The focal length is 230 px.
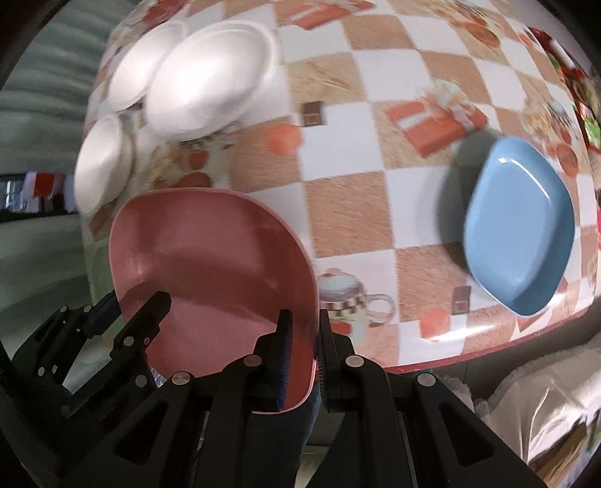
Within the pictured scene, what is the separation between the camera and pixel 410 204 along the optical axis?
201 mm

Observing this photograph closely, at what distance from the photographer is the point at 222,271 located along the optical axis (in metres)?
0.133

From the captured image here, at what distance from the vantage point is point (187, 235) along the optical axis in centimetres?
12.8

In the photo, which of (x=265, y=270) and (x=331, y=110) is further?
(x=331, y=110)

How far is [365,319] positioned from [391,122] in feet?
0.662

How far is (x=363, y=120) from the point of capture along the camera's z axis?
0.194 m

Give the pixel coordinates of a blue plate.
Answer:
(522, 229)

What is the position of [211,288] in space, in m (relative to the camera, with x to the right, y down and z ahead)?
(-0.056, 0.021, 0.137)

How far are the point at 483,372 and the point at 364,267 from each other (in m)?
1.033

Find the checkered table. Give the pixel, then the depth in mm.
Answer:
(353, 195), 211 mm

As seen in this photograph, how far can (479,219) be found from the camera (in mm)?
182

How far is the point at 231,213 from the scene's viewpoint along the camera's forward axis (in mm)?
116

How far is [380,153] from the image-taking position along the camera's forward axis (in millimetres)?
198

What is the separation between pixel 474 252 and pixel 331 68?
0.244 metres

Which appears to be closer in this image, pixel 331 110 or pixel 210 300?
pixel 210 300

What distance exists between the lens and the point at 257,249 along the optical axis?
0.124m

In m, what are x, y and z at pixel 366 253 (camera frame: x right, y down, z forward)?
(0.062, -0.002, 0.218)

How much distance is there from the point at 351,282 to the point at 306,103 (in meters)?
0.189
